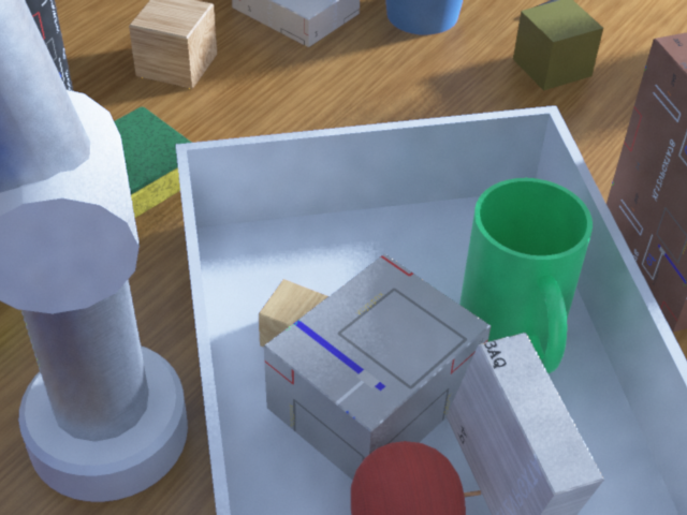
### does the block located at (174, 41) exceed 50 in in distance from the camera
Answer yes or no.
no

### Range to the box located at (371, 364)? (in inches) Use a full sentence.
The box located at (371, 364) sits 22.7 in from the camera.

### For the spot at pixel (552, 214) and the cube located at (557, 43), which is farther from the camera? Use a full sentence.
Ranking the spot at pixel (552, 214) and the cube located at (557, 43) by depth, the farther comes out as the cube located at (557, 43).

